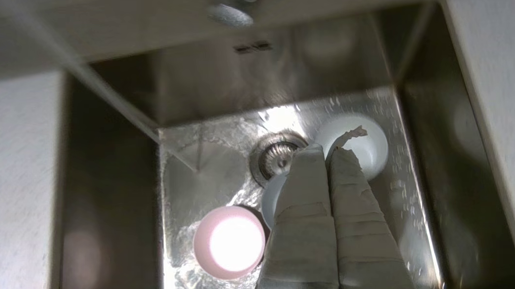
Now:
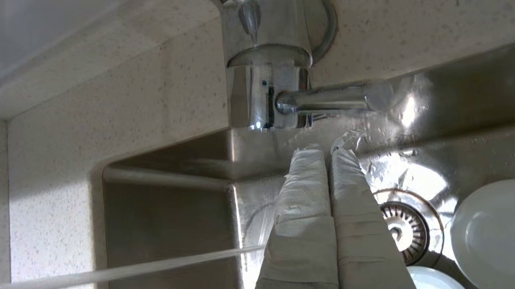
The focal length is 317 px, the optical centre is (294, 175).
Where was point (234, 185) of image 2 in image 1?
[160, 130]
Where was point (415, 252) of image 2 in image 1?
hidden
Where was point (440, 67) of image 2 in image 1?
[307, 21]
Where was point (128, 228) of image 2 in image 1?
[86, 123]
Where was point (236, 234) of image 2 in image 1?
[161, 171]
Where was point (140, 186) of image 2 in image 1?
[98, 99]
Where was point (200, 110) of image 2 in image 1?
[172, 32]
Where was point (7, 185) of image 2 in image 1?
out of view
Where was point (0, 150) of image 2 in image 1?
out of view
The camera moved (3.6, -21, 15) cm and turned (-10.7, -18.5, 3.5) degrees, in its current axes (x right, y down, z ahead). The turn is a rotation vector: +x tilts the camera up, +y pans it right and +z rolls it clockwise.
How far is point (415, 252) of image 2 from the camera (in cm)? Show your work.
Match in image 1: hidden, so can't triangulate
Estimated depth ≈ 38.7 cm
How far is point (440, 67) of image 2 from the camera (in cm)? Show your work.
Match in image 1: (307, 21)
Lens distortion: small
Corrected for the turn = (307, 21) rotated by (10.7, 18.5, -3.5) degrees = (410, -80)
Parallax in y = -80 - 67 = -147 px
Pixels from centre = -80 - 175 = -255 px
Depth = (focal length * move down - pixels from centre * move ahead) / parallax = (317 * (-21) - (-255) * 15) / (-147) = (-6657 - (-3825)) / (-147) = -2832 / (-147) = 19.3 cm
